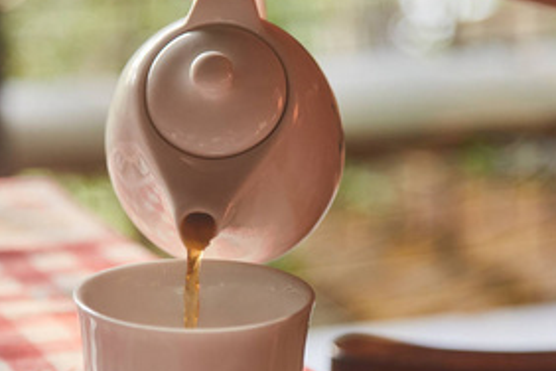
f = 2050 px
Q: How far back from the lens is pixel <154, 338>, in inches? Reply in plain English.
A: Looks like 30.8 in.
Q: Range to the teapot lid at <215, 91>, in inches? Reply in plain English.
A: 32.7 in.
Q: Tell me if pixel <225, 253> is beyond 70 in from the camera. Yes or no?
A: no
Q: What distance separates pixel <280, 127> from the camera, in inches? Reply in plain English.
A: It's roughly 33.4 in from the lens.
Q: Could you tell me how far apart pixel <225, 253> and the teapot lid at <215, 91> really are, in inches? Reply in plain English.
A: Roughly 3.5 in in a straight line.
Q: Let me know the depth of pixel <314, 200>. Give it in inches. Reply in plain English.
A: Roughly 34.6 in from the viewpoint.
